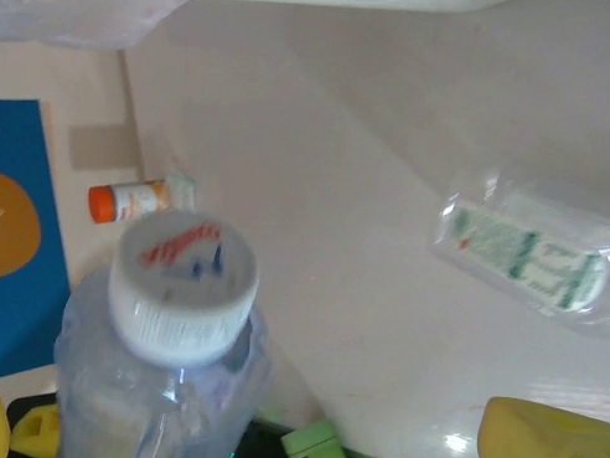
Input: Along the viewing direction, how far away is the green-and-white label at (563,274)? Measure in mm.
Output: Around 230 mm.
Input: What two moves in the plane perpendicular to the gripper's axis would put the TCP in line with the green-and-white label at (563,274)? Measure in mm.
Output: Right: 153 mm, down: 44 mm.
